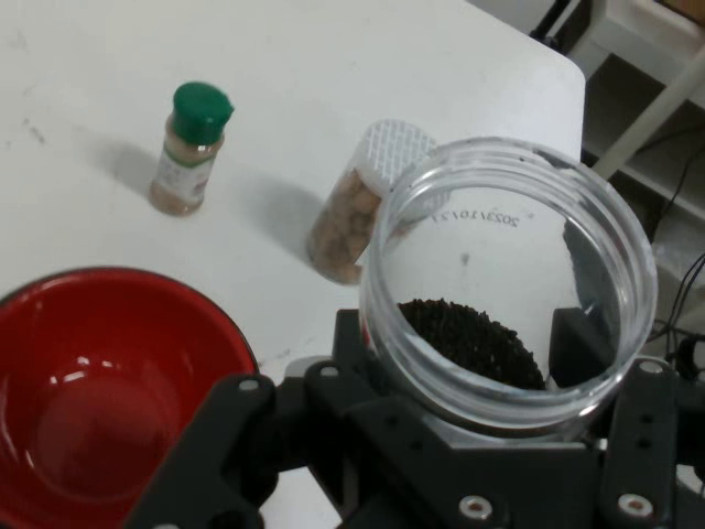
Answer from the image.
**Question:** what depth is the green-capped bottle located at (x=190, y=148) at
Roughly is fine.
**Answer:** 432mm

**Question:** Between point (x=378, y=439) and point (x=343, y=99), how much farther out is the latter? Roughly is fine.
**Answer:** 521mm

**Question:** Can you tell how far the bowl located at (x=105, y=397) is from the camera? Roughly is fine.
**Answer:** 392mm

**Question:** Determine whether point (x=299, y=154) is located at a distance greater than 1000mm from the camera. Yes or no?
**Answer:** no

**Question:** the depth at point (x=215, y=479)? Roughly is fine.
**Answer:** 108mm

